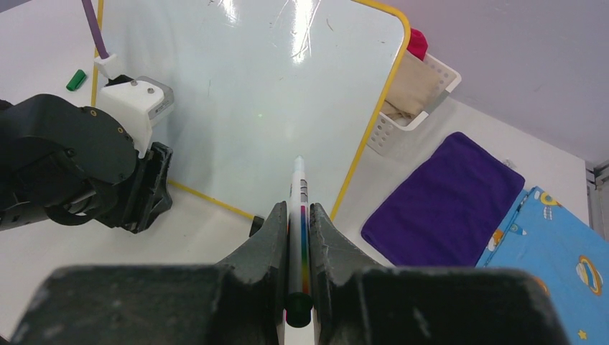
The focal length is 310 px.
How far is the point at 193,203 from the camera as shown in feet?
1.392

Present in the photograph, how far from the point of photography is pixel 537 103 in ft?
1.959

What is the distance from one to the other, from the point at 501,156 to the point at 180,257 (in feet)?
1.884

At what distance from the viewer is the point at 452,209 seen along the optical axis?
47.4 centimetres

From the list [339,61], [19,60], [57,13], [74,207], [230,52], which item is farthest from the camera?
[57,13]

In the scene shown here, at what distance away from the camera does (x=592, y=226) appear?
54.5 cm

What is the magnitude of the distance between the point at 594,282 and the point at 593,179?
0.883 ft

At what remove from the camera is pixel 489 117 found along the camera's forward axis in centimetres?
63.4

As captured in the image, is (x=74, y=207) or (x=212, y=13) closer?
(x=74, y=207)

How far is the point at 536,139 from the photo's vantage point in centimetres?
62.2

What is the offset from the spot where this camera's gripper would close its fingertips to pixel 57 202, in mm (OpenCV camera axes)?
(-165, 3, 59)

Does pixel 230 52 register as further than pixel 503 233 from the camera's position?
No

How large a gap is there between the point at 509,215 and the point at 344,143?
0.340 metres

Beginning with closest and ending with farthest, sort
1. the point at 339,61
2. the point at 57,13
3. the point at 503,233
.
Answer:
the point at 339,61, the point at 503,233, the point at 57,13

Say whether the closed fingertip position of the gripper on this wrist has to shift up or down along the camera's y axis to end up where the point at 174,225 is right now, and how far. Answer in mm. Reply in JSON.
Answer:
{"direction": "down", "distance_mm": 51}

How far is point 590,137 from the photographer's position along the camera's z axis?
1.957 ft

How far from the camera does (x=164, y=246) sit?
1.273 feet

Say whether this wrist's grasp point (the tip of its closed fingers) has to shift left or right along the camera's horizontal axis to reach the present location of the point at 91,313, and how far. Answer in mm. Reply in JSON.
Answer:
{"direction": "left", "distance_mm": 20}

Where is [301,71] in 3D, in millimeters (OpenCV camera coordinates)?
(-2, -109, 331)

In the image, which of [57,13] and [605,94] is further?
[57,13]

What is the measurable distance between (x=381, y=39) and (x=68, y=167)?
28.1 centimetres

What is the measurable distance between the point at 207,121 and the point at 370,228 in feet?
0.849

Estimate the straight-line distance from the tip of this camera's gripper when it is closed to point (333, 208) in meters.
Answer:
0.227

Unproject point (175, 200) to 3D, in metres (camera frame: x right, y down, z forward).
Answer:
(-0.174, 0.037, 0.423)

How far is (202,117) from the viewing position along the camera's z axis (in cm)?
37.3

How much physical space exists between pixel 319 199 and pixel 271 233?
0.272 meters

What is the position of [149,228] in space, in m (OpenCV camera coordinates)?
(-0.198, 0.070, 0.397)
